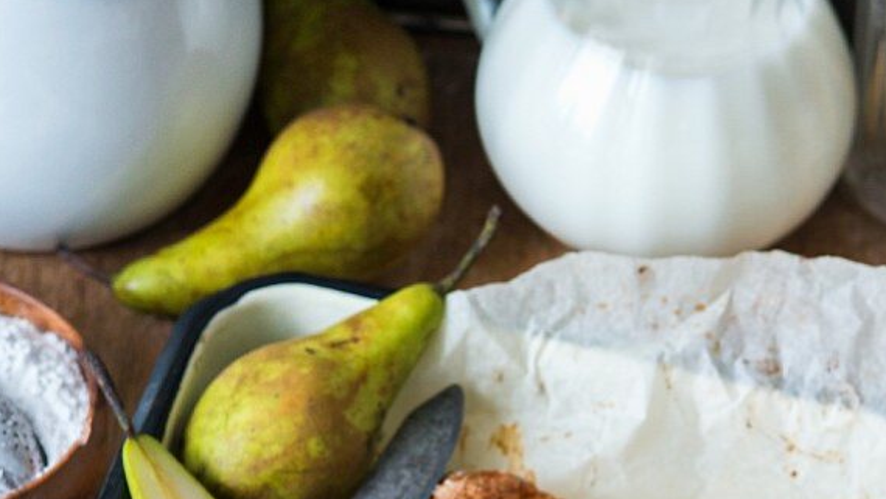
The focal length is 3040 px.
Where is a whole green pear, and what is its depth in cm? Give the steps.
Position in the image: (306, 210)
Edges: (122, 300), (437, 150)
Size in the image = √((437 − 122)² + (300 − 150)²) = 349 px
Real size ≈ 11.4 cm
Depth = focal length × real size / size in the image = 3040 × 11.4 / 349 = 99.3 cm
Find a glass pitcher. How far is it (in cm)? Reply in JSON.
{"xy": [656, 19], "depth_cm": 96.6}
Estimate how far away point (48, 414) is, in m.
0.936
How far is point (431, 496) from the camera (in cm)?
92.3
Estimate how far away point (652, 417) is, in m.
0.952
